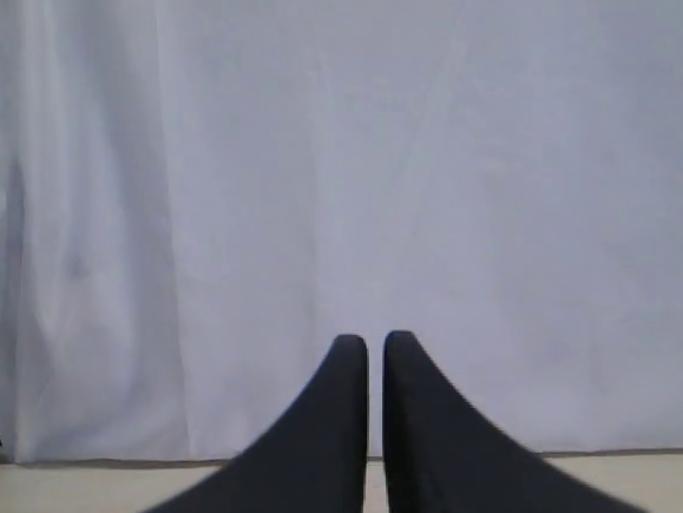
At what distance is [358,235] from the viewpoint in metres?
0.717

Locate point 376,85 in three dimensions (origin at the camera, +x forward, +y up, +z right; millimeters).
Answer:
(671, 199, 41)

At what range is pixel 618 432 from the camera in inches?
27.68

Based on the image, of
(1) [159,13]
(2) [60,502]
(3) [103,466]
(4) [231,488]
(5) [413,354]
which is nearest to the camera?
(4) [231,488]

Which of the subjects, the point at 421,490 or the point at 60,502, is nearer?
the point at 421,490

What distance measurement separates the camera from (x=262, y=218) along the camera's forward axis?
735 mm

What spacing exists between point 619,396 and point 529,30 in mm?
438

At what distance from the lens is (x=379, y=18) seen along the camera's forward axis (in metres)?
0.654

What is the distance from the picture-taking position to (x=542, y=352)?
0.707m

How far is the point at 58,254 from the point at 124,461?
1.089 feet

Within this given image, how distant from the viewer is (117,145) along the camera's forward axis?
75.1 cm

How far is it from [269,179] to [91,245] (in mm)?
272

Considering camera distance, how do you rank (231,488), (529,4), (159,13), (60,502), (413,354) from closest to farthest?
(231,488)
(413,354)
(529,4)
(159,13)
(60,502)

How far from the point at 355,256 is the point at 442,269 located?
10.9 cm

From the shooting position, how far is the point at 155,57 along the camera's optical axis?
0.713 m

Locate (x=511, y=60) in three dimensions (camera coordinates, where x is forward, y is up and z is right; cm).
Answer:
(64.0, 21.8, 18.9)

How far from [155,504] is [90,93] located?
534 millimetres

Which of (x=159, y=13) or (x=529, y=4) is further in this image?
(x=159, y=13)

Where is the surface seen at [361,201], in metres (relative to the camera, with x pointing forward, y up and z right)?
(0.706, 0.068, 0.025)

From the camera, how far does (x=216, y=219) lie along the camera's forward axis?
2.452 ft

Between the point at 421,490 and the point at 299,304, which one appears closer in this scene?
the point at 421,490

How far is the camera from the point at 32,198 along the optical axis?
0.762 meters

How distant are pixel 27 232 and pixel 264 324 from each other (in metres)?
0.334
